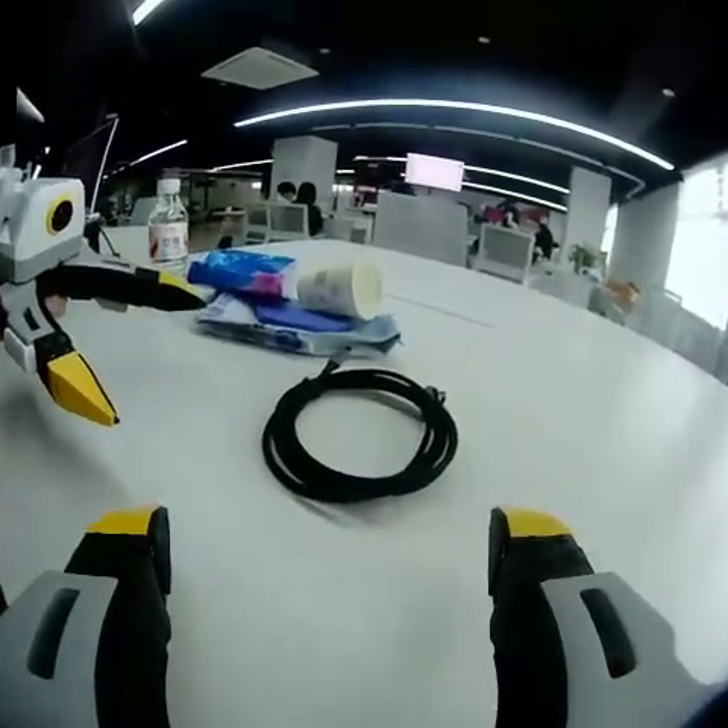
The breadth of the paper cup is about 5.4 cm.
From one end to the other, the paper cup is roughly 9.8 cm.
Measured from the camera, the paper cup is 33.6 cm away.
